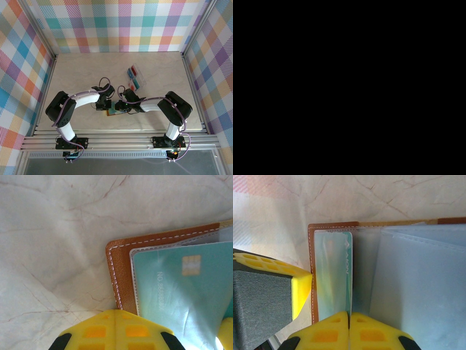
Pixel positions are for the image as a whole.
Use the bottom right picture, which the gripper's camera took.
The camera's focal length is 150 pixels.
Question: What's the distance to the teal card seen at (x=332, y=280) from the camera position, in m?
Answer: approx. 0.117 m

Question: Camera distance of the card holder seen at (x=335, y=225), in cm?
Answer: approx. 11.2 cm

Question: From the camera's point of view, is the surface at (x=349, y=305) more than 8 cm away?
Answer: yes

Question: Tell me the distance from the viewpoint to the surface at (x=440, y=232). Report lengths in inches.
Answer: approx. 2.5 in

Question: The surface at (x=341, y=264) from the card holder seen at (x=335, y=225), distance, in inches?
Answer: approx. 1.2 in

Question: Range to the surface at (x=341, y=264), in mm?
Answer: approx. 105 mm

